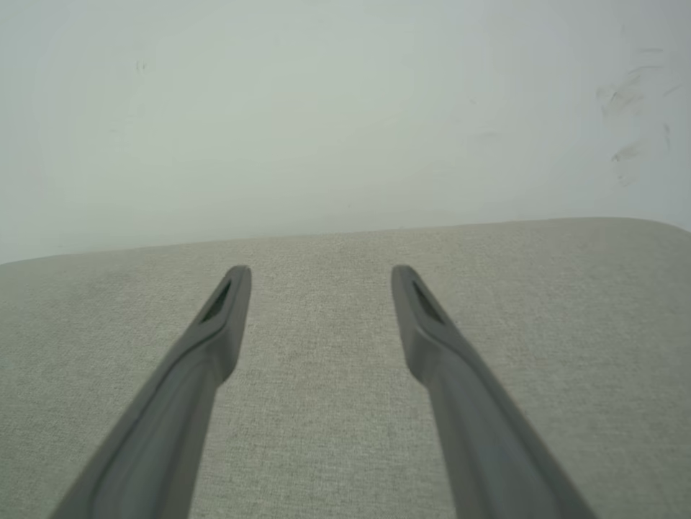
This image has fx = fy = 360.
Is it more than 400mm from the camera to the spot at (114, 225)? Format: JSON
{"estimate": true}
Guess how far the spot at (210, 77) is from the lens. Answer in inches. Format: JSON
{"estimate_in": 21}
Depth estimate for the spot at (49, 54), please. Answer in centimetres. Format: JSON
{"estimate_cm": 52}
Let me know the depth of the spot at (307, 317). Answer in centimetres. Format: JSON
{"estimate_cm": 31}
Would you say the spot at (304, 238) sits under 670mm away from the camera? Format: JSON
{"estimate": true}
